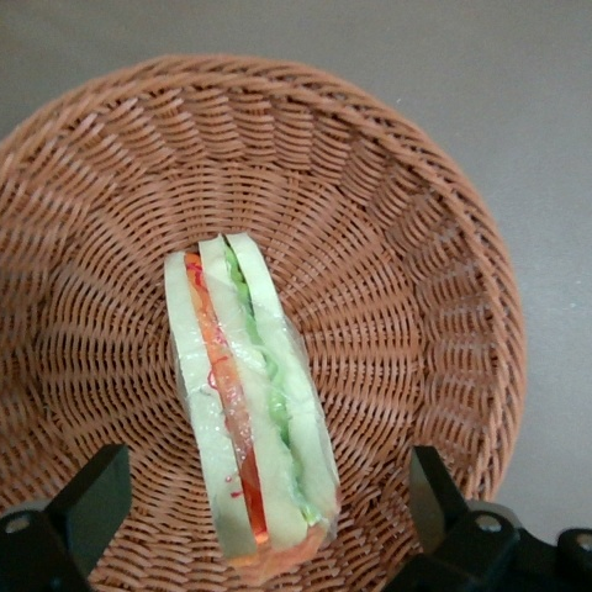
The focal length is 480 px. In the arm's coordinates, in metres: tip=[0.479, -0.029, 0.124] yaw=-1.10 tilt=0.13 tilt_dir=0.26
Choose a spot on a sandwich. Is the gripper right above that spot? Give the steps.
Sandwich: at (247, 385)
Spot straight below the gripper: (275, 444)
Error right in the picture ≈ -0.011 m
Error up in the picture ≈ 0.019 m
Picture right, in the arm's axes = (cos(yaw), sin(yaw)) = (cos(-1.10), sin(-1.10)) = (0.454, -0.891)
Picture up, in the arm's axes = (-sin(yaw), cos(yaw)) = (0.891, 0.454)
Move = error right × picture right + error up × picture up = -0.011 × (0.454, -0.891) + 0.019 × (0.891, 0.454) = (0.012, 0.018) m
New position = tip + move = (0.479, -0.029) + (0.012, 0.018) = (0.491, -0.011) m
Length of the move = √(0.012² + 0.018²) = 0.022 m
Lined up (within 0.02 m)? 0.022 ≥ 0.02, so no
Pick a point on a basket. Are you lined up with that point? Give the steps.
Basket: at (41, 342)
Spot straight below the gripper: (275, 444)
Error right in the picture ≈ -0.134 m
Error up in the picture ≈ 0.028 m
Picture right, in the arm's axes = (cos(yaw), sin(yaw)) = (cos(-1.10), sin(-1.10)) = (0.454, -0.891)
Picture up, in the arm's axes = (-sin(yaw), cos(yaw)) = (0.891, 0.454)
Move = error right × picture right + error up × picture up = -0.134 × (0.454, -0.891) + 0.028 × (0.891, 0.454) = (-0.036, 0.132) m
New position = tip + move = (0.479, -0.029) + (-0.036, 0.132) = (0.443, 0.103) m
Length of the move = √((-0.036)² + 0.132²) = 0.137 m
Lined up (within 0.02 m)? 0.137 ≥ 0.02, so no
